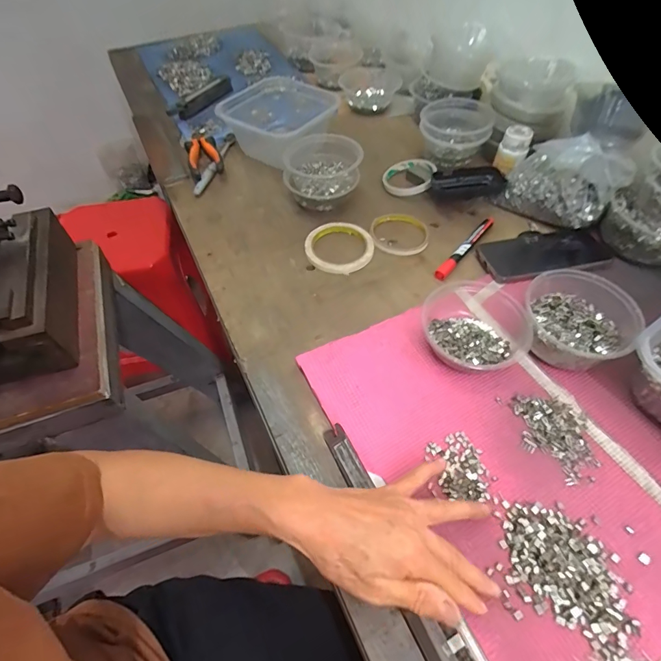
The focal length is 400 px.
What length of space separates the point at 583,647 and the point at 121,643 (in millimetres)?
403

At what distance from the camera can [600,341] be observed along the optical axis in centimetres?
43.0

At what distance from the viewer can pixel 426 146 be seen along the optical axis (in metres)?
0.667

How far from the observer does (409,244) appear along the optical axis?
57.9 centimetres

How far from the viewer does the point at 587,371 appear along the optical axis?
0.436 metres

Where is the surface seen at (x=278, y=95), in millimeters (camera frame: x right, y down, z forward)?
(-102, -458, 780)

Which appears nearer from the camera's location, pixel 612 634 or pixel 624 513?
pixel 612 634

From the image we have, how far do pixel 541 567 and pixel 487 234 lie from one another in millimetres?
421

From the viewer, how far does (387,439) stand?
0.402 metres

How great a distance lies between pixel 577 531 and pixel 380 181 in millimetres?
535

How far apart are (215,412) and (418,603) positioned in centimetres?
102.3

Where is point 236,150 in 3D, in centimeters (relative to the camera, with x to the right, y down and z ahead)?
(-16.9, -32.4, 71.7)

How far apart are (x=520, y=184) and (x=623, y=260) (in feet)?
0.574

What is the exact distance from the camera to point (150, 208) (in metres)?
0.983

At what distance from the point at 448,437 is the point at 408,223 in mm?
341

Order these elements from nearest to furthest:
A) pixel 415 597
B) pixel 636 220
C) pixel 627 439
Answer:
pixel 415 597 → pixel 627 439 → pixel 636 220

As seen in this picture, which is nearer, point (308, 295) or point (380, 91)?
point (308, 295)

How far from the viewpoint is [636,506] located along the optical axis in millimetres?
358

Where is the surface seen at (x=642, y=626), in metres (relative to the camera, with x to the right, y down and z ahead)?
(0.241, 0.228, 0.308)

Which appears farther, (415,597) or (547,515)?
(547,515)

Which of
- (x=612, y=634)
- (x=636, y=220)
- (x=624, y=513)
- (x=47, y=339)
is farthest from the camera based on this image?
(x=636, y=220)

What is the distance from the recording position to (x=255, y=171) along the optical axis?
0.688m

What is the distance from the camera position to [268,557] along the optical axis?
3.155ft
